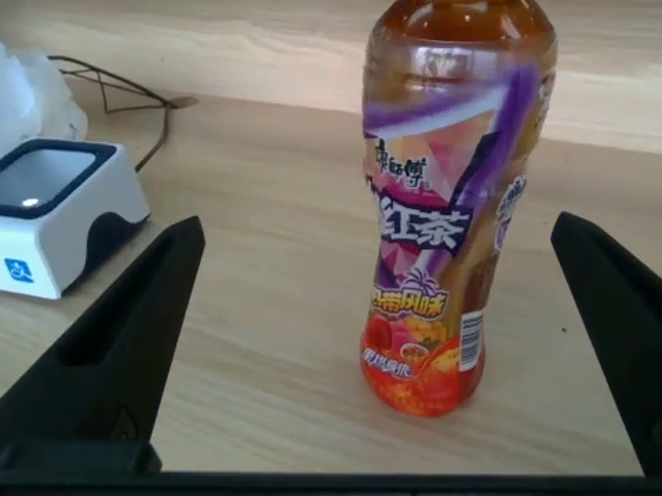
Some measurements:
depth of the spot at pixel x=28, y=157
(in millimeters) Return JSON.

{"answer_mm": 355}

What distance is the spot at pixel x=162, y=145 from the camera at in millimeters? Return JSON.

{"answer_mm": 527}

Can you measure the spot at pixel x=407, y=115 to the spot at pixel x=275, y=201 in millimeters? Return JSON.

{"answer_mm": 281}

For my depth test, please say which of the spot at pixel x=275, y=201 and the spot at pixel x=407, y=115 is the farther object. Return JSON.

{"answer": "spot at pixel x=275, y=201"}

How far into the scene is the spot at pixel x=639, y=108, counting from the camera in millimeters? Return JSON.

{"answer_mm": 423}

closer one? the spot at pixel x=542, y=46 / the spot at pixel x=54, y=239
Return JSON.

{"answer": "spot at pixel x=542, y=46"}

